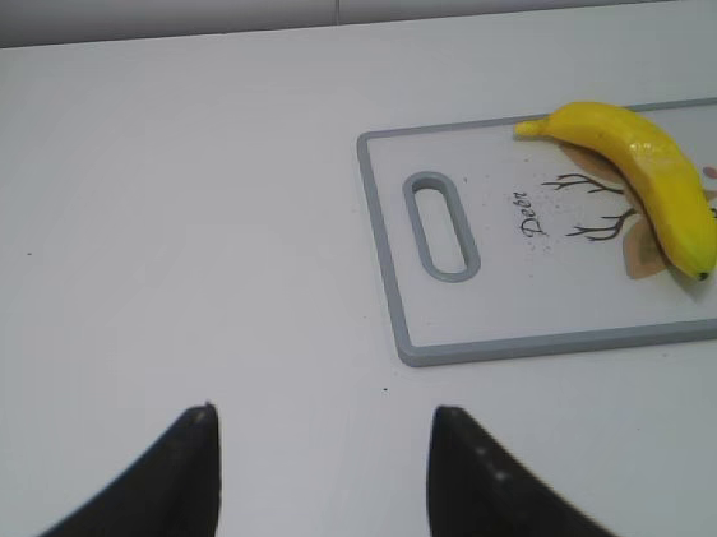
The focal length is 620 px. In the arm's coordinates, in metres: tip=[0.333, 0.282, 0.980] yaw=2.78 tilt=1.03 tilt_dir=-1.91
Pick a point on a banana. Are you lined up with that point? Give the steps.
Banana: pixel (624, 137)
Where the gripper would land, going straight down: below the picture
Gap right in the picture: about 0.215 m
Gap up in the picture: about 0.325 m
Picture right, in the arm's axes = (cos(yaw), sin(yaw)) = (cos(2.78), sin(2.78)) = (-0.935, 0.354)
Picture up, in the arm's axes = (-sin(yaw), cos(yaw)) = (-0.354, -0.935)
Move = gap right * picture right + gap up * picture up = 0.215 * (-0.935, 0.354) + 0.325 * (-0.354, -0.935) = (-0.316, -0.228) m
Target = tip + move = (0.333, 0.282) + (-0.316, -0.228) = (0.017, 0.054) m
Distance to move = sqrt((-0.316)^2 + (-0.228)^2) = 0.390 m
Lined up (within 0.02 m)? 0.390 >= 0.02, so no
